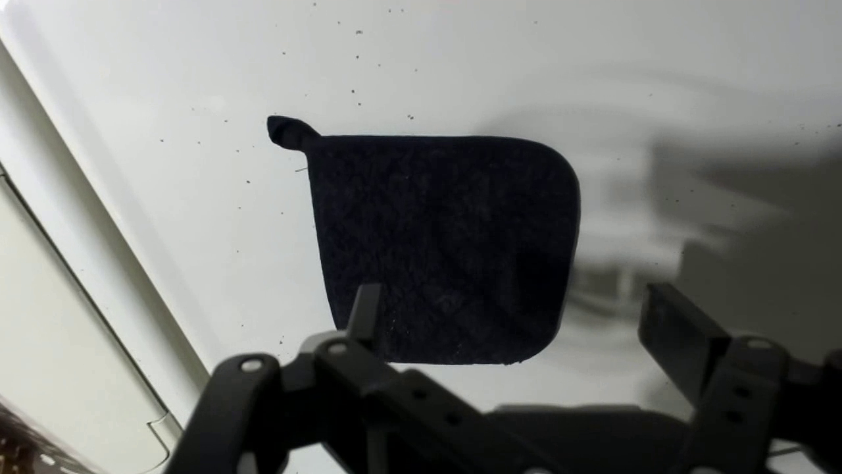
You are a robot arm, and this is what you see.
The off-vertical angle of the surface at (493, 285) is 88°.
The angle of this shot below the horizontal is 61°.
